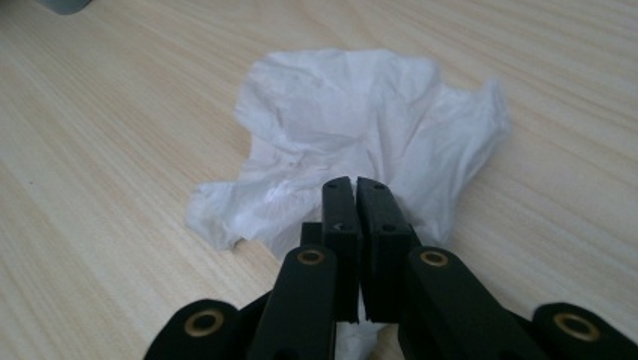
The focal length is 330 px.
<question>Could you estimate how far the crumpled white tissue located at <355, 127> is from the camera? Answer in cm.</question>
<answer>11.3</answer>
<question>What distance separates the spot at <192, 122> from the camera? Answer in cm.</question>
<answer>14.2</answer>
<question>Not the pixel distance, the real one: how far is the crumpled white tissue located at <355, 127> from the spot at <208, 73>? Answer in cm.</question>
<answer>8.0</answer>
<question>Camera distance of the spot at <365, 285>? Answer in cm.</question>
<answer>8.0</answer>
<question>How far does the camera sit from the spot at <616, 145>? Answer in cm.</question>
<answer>11.1</answer>
